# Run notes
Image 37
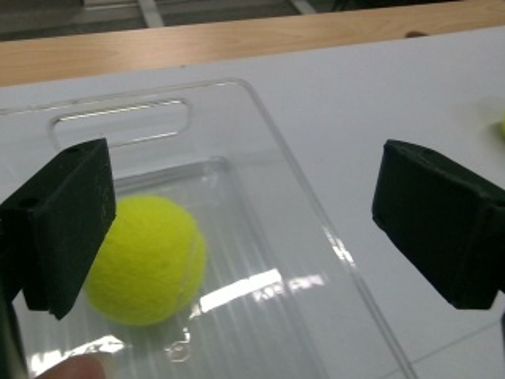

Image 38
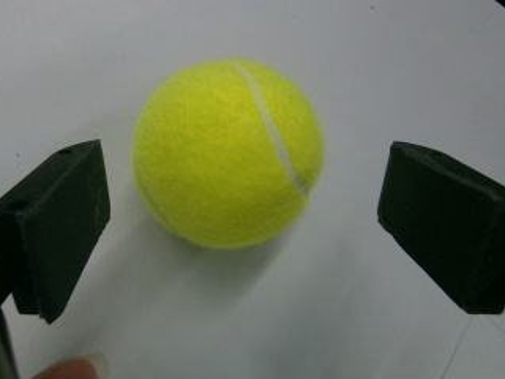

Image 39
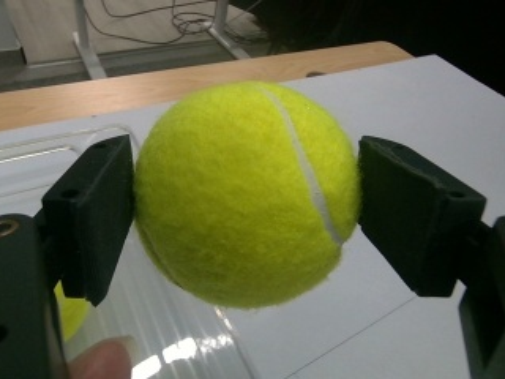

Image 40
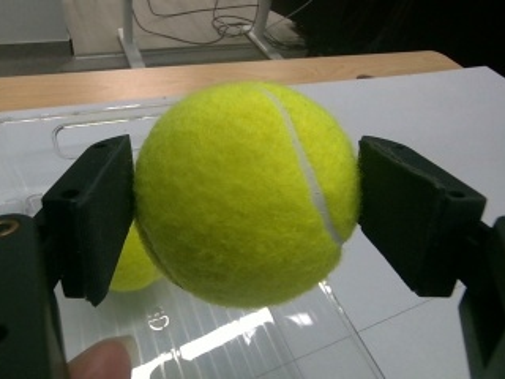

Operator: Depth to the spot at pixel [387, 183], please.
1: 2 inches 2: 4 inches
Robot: 2
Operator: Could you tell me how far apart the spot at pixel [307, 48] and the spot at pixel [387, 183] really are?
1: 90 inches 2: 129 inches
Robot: 1
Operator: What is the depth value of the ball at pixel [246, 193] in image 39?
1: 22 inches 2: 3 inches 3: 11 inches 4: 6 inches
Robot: 2
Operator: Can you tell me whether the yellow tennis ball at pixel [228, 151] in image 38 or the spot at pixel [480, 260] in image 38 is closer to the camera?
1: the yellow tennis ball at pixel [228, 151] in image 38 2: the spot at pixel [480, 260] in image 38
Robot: 2
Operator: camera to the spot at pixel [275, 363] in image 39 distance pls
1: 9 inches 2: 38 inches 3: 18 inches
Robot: 1
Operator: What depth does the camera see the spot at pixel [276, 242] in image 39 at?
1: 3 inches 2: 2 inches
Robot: 1
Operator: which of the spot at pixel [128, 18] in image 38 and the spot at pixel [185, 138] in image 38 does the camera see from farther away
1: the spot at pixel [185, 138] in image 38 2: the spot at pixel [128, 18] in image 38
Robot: 2
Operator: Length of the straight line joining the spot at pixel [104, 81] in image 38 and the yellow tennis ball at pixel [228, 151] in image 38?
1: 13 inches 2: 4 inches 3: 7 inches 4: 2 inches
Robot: 2
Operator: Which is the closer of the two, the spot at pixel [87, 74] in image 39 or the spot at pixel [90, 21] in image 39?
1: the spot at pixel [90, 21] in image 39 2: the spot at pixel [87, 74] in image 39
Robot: 2
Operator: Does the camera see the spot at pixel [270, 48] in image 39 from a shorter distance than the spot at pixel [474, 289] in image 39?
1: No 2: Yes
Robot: 1
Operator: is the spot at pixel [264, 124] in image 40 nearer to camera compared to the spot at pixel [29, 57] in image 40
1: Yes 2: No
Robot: 1
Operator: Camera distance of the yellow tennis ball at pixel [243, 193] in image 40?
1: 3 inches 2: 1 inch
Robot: 1
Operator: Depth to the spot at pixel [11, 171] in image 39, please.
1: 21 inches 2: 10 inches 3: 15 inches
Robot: 2
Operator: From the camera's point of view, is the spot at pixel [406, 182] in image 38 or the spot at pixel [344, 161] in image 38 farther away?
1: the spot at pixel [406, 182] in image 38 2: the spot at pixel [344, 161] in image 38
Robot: 2
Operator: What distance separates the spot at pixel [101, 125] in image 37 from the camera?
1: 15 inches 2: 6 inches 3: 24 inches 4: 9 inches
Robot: 4
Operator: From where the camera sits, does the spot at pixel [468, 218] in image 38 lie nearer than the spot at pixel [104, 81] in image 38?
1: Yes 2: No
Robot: 1
